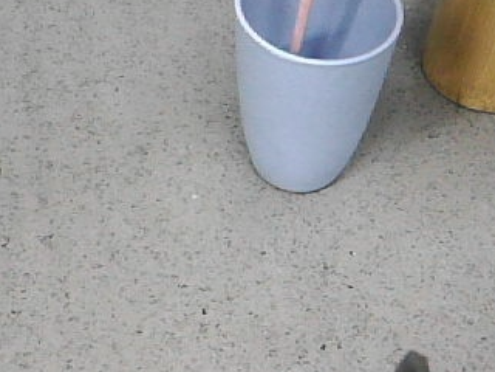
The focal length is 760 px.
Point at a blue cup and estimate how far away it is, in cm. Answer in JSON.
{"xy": [307, 103], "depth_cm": 35.1}
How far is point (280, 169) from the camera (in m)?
0.404
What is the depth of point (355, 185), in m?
0.433
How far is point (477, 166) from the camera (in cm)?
44.9
